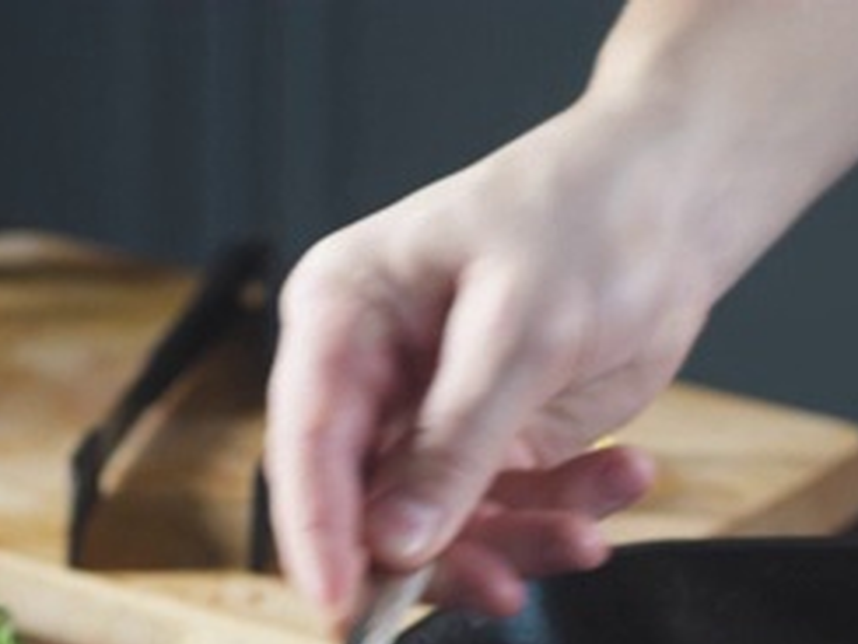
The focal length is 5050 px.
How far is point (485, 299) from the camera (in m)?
1.157
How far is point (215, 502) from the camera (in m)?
1.495
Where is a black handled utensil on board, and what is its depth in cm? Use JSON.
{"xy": [166, 372], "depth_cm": 160.0}
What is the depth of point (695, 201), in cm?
123.6
